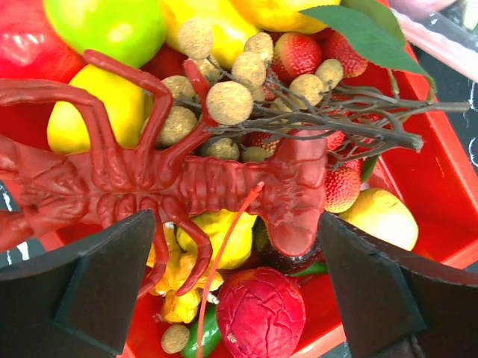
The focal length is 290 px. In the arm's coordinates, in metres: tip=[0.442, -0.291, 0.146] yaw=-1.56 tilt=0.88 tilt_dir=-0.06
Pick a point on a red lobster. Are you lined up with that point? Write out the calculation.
Red lobster: pixel (216, 182)
Where the gripper would land, going straight down: (231, 212)
Offset right in the picture ≈ -0.010 m
Offset up in the picture ≈ 0.019 m
Picture right, in the arm's axes = (cos(yaw), sin(yaw)) = (cos(-1.56), sin(-1.56)) = (0.011, -1.000)
Picture up, in the arm's axes = (-sin(yaw), cos(yaw)) = (1.000, 0.011)
Move = offset right × picture right + offset up × picture up = -0.010 × (0.011, -1.000) + 0.019 × (1.000, 0.011) = (0.019, 0.010) m
Target = tip + move = (0.442, -0.291) + (0.019, 0.010) = (0.461, -0.281) m
Length of the move = √(0.019² + 0.010²) = 0.021 m
Lined up (within 0.02 m)? 0.021 ≥ 0.02, so no
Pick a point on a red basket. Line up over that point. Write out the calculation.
Red basket: pixel (441, 209)
Where the gripper would land, going straight down: (231, 212)
Offset right in the picture ≈ 0.179 m
Offset up in the picture ≈ -0.002 m
Picture right, in the arm's axes = (cos(yaw), sin(yaw)) = (cos(-1.56), sin(-1.56)) = (0.011, -1.000)
Picture up, in the arm's axes = (-sin(yaw), cos(yaw)) = (1.000, 0.011)
Move = offset right × picture right + offset up × picture up = 0.179 × (0.011, -1.000) + (-0.002) × (1.000, 0.011) = (0.000, -0.179) m
Target = tip + move = (0.442, -0.291) + (0.000, -0.179) = (0.442, -0.470) m
Length of the move = √(0.000² + (-0.179)²) = 0.179 m
Lined up to begin with (within 0.02 m)? 0.179 ≥ 0.02, so no
